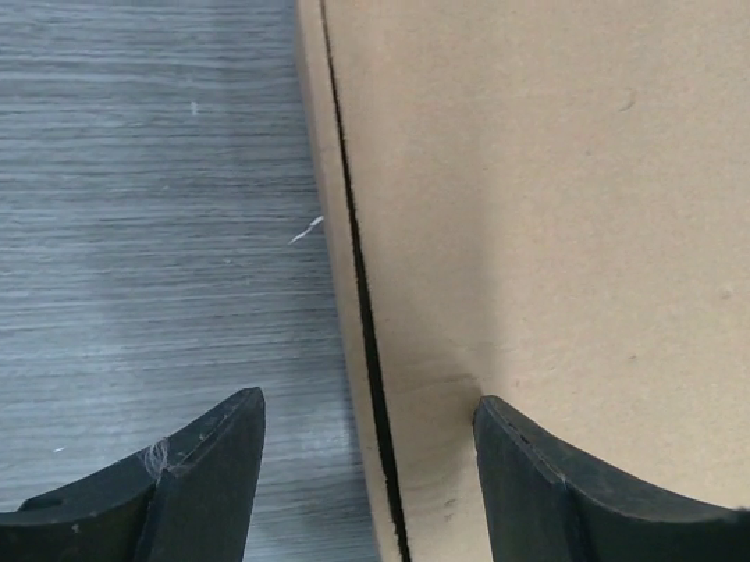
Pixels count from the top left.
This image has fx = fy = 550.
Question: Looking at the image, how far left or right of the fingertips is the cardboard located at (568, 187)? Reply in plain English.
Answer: Probably 5.4 cm to the right.

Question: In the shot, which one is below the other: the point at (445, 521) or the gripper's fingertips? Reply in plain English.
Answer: The point at (445, 521) appears below the gripper's fingertips in the shot.

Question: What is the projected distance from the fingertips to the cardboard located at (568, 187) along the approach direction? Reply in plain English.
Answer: Still 4.0 cm.

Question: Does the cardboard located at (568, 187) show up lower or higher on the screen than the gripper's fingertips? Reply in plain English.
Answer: In the picture, the cardboard located at (568, 187) appears higher than the gripper's fingertips.

